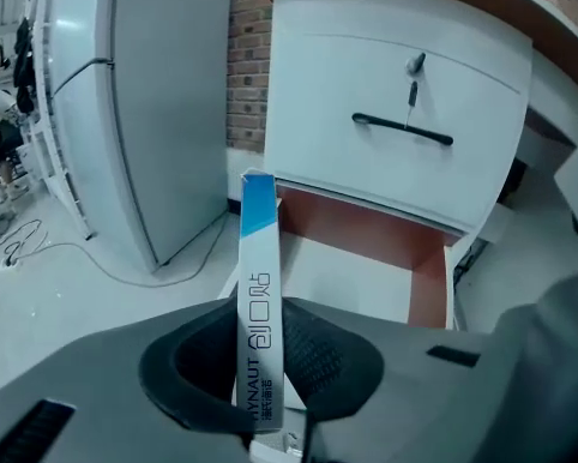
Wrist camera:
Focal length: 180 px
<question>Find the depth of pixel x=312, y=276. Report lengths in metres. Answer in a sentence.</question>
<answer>Pixel x=312, y=276 sits about 0.332 meters away.</answer>
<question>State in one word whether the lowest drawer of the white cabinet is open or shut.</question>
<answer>open</answer>
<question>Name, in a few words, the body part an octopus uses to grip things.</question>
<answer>its suckered arms</answer>
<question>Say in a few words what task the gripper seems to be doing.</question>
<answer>putting a box in a drawer</answer>
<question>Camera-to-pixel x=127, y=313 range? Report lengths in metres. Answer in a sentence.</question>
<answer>It's 0.468 meters away.</answer>
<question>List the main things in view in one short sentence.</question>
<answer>A gripper holds a slim white and blue box near a white cabinet with drawers and a key in its lock, beside a fridge, a brick wall and a cable on the floor.</answer>
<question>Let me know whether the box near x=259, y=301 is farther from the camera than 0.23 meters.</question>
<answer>No</answer>
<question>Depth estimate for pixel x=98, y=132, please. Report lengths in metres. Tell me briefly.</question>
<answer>Close to 0.247 meters.</answer>
